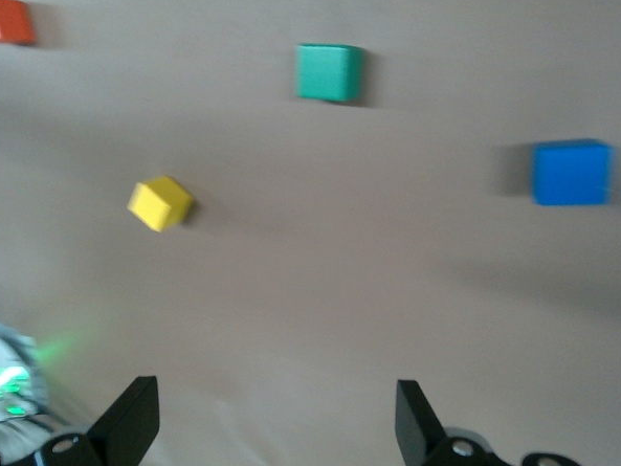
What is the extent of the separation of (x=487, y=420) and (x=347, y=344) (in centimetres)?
19.5

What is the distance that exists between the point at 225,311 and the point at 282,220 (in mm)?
188

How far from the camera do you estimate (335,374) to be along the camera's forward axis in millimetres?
566

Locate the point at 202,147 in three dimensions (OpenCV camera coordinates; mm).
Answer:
(-140, -111, 526)

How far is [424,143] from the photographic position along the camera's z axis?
1.367 ft

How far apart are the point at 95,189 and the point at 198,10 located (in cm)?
32.3

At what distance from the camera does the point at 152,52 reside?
1.668 ft

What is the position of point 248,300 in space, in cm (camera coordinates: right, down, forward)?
(-8.9, 9.7, 58.3)

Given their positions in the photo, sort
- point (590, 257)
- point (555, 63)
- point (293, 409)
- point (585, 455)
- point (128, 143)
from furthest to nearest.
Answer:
point (293, 409)
point (128, 143)
point (585, 455)
point (590, 257)
point (555, 63)

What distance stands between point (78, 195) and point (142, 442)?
622 mm

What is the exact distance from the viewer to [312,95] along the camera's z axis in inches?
15.49

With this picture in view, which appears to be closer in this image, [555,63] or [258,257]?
[555,63]

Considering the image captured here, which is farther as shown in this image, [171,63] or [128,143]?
[128,143]

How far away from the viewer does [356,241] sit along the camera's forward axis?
1.587 feet

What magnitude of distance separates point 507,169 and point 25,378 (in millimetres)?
1077

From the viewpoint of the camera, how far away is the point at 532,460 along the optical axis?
0.325 ft

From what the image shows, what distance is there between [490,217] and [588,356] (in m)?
0.183

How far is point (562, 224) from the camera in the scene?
392 millimetres

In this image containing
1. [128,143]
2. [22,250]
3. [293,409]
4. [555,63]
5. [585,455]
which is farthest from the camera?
[22,250]

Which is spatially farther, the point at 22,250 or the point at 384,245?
the point at 22,250

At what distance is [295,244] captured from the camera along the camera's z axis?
0.519 metres

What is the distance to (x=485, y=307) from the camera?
1.473 ft

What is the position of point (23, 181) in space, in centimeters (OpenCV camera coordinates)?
(-49.8, -8.9, 69.6)
